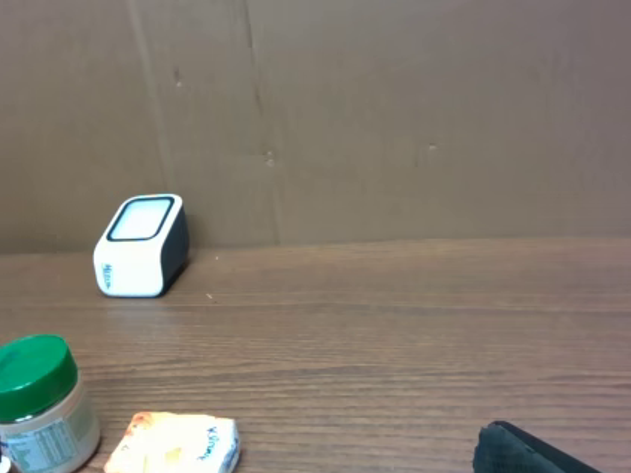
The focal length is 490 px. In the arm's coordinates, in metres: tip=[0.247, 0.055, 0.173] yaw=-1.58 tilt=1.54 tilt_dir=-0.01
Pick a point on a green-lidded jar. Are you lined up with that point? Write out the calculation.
Green-lidded jar: at (27, 385)
Spot straight below the gripper: below the picture
Gap right in the picture ≈ -0.157 m
Gap up in the picture ≈ 0.170 m
Picture right, in the arm's axes = (cos(yaw), sin(yaw)) = (cos(-1.58), sin(-1.58)) = (-0.009, -1.000)
Picture up, in the arm's axes = (-sin(yaw), cos(yaw)) = (1.000, -0.009)
Move = gap right × picture right + gap up × picture up = -0.157 × (-0.009, -1.000) + 0.170 × (1.000, -0.009) = (0.171, 0.155) m
Target = tip + move = (0.247, 0.055) + (0.171, 0.155) = (0.418, 0.210) m
Length of the move = √(0.171² + 0.155²) = 0.231 m
Lined up (within 0.02 m)? 0.231 ≥ 0.02, so no
